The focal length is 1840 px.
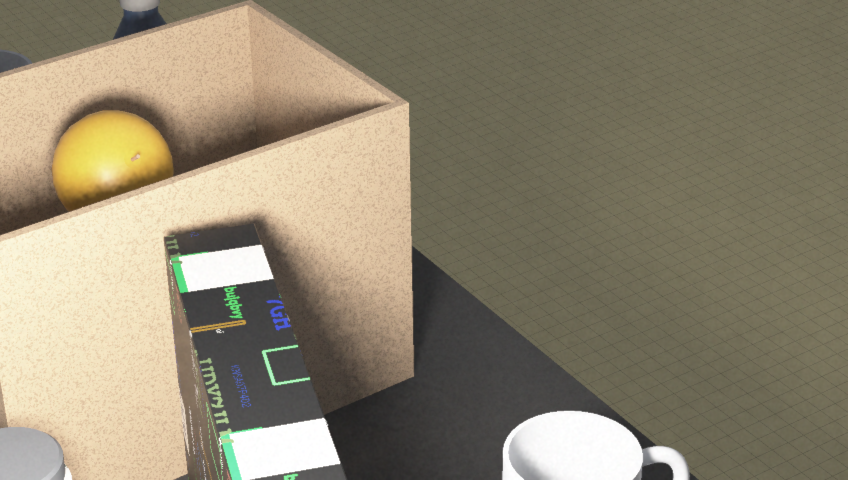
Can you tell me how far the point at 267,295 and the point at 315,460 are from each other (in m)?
0.153

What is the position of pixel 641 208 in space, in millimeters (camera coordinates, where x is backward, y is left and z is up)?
(-2846, -337, 49)

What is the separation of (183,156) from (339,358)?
20.7cm

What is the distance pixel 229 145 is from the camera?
1372mm

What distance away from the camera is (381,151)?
1199 millimetres

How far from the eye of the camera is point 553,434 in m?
1.140

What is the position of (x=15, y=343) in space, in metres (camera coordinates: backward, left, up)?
(-1.093, 0.243, -0.062)

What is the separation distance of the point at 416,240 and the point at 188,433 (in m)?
1.651

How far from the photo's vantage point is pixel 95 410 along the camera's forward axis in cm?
115.2

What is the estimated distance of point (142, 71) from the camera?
129.7 cm

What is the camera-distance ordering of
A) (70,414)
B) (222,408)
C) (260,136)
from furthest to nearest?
(260,136) > (70,414) > (222,408)

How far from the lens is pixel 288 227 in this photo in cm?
118.0

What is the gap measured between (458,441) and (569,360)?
1273 millimetres

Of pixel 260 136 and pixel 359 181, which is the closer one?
pixel 359 181

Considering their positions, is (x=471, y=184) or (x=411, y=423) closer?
(x=411, y=423)

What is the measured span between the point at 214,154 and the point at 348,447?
261mm

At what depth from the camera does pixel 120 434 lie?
3.846ft

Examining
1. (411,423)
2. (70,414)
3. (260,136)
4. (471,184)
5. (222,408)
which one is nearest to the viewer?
(222,408)

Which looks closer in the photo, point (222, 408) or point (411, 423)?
point (222, 408)

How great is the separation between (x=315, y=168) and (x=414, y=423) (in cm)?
20.5

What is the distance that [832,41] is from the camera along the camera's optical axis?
10.943 feet

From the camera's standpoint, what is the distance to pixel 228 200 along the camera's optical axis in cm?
114.1

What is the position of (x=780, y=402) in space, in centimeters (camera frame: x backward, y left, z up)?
(-242.2, -47.0, -21.4)
